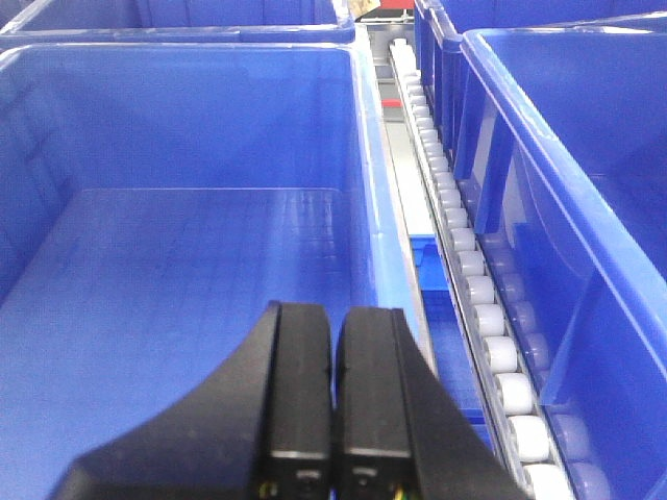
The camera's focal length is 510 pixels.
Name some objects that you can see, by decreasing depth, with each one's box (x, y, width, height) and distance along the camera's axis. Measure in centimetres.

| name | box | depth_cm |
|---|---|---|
| blue plastic bin | [0, 44, 417, 456] | 54.6 |
| white roller track | [391, 41, 198, 459] | 44.1 |
| blue plastic bin | [454, 29, 213, 471] | 31.1 |

